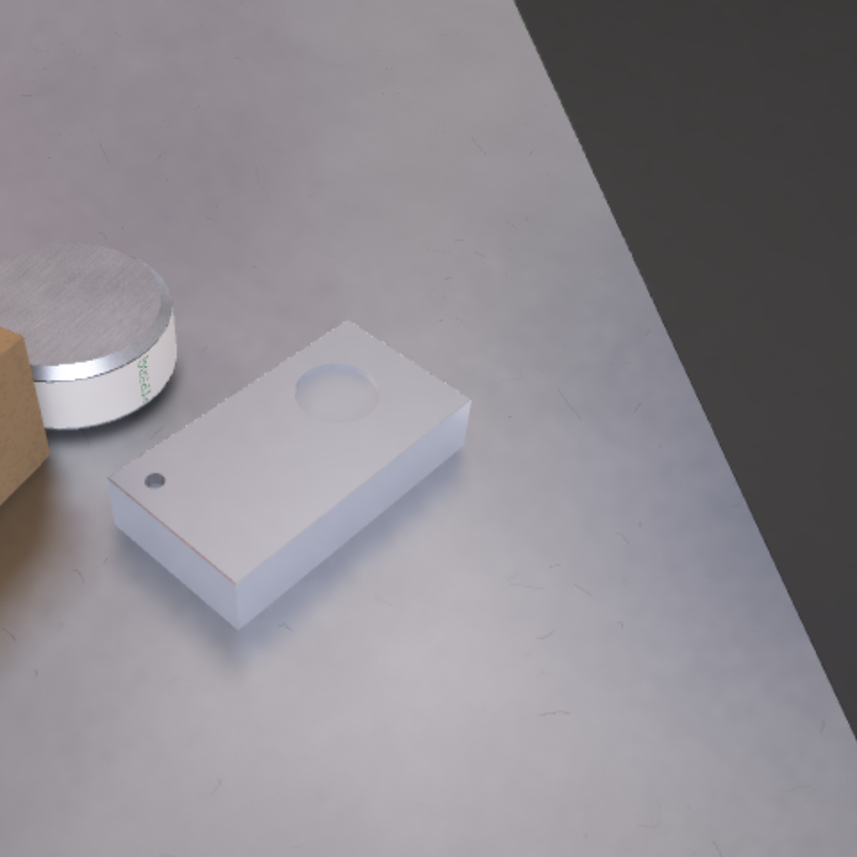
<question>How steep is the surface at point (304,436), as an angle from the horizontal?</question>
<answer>0 degrees</answer>
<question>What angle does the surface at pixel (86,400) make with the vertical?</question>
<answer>0 degrees</answer>
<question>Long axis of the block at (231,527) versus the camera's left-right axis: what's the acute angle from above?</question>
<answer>50 degrees</answer>
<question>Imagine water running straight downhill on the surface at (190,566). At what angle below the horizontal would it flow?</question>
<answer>90 degrees</answer>
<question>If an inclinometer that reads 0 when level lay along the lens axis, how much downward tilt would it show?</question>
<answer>46 degrees</answer>
